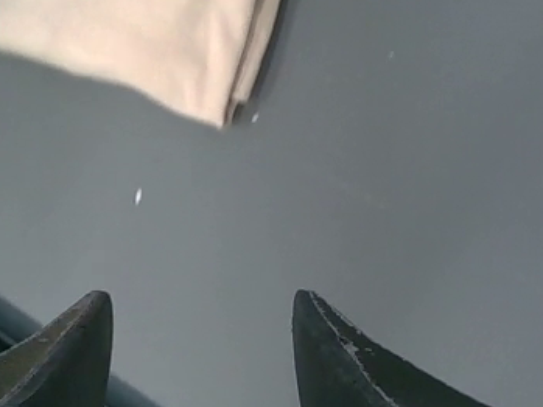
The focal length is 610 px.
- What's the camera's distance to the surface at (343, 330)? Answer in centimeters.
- 11.6 centimeters
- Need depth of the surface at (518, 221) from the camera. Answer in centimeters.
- 30.9 centimeters
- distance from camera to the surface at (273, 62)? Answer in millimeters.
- 339 millimeters
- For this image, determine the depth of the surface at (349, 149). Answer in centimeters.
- 33.1 centimeters
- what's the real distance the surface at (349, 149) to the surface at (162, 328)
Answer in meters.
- 0.161 meters
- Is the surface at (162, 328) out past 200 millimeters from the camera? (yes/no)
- yes
